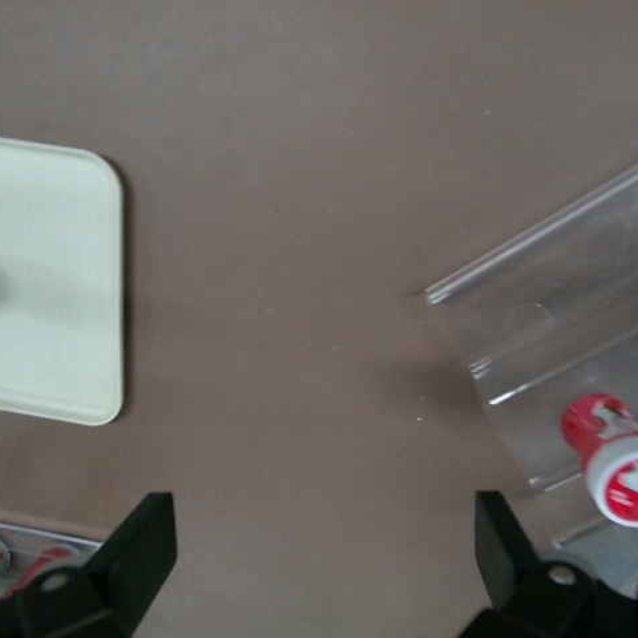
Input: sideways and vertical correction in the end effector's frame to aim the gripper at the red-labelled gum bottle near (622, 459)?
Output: Right 6.4 in, down 1.8 in.
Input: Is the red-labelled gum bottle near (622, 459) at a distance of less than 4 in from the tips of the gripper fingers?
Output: Nope.
